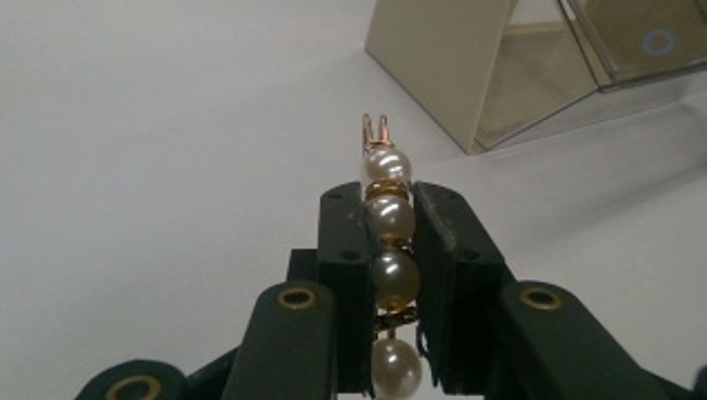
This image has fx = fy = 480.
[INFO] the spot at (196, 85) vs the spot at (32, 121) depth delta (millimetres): 54
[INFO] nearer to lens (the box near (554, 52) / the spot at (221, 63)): box near (554, 52)
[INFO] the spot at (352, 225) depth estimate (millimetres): 92
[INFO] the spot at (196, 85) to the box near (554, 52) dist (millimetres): 203
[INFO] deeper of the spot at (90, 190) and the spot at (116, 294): spot at (90, 190)
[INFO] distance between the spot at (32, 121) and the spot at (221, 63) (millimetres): 118
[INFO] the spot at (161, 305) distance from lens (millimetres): 185
